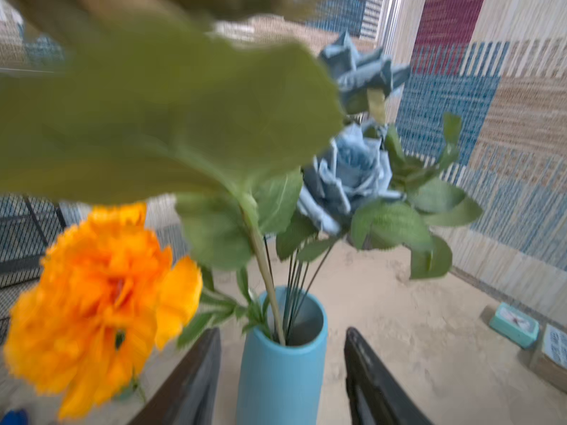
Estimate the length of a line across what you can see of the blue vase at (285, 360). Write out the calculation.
True span ≈ 7.4 cm
Opposite edges: (243, 356), (324, 364)
Span in pixels = sqrt((324 - 243)^2 + (364 - 356)^2) = 81 px
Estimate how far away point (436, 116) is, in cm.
63.5
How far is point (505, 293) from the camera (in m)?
0.592
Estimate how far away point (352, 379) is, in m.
0.089
